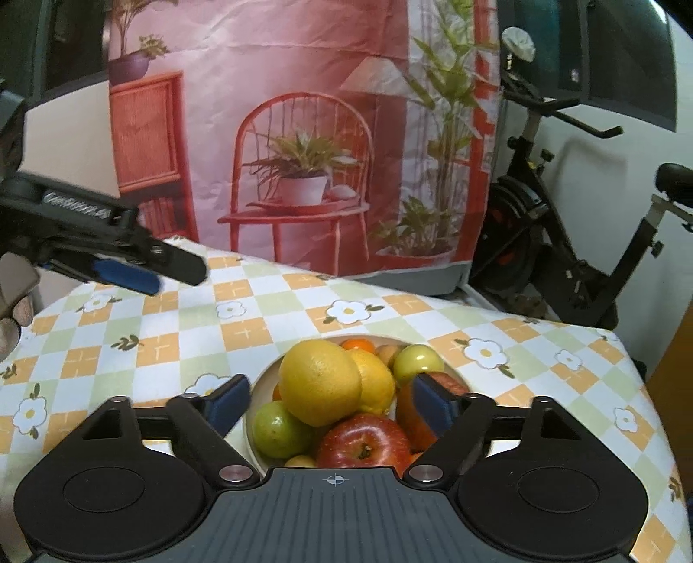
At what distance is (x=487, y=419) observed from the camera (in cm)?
7.6

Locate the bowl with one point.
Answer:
(256, 402)

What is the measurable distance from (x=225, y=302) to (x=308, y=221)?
579 millimetres

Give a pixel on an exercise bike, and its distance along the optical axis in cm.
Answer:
(563, 242), 82.9 cm

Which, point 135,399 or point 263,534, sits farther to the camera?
point 135,399

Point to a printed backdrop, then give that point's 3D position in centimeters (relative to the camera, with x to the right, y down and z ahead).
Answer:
[302,129], at (-7.8, -47.6, 79.8)

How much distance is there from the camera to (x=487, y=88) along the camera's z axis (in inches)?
33.99

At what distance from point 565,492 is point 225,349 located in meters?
0.35

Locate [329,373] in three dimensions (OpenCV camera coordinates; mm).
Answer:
(-1, 45, 203)

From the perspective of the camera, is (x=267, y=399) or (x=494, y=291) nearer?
(x=267, y=399)

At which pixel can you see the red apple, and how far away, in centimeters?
(364,441), 18.1 centimeters

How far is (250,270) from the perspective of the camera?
1.682 feet

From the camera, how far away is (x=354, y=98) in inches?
31.09

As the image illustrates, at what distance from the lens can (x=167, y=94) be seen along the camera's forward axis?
2.034 feet

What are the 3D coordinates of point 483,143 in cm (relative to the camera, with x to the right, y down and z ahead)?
(55.3, -58.0, 97.8)

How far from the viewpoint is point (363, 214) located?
999 mm

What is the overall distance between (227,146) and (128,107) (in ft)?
1.01

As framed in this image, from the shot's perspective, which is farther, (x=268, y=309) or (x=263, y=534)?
(x=268, y=309)

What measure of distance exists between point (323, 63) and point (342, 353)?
843 millimetres

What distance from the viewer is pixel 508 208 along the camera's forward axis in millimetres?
1093

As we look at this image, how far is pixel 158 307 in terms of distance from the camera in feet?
1.36
